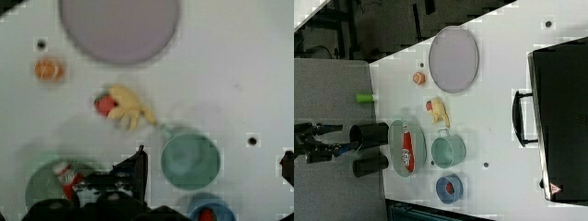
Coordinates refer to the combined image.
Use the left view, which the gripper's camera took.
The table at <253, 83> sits 0.594 metres from the camera.
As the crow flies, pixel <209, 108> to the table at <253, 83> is 0.109 metres.
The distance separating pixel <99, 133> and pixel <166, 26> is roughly 0.265 metres.
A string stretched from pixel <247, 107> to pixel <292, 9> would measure 0.229 metres.
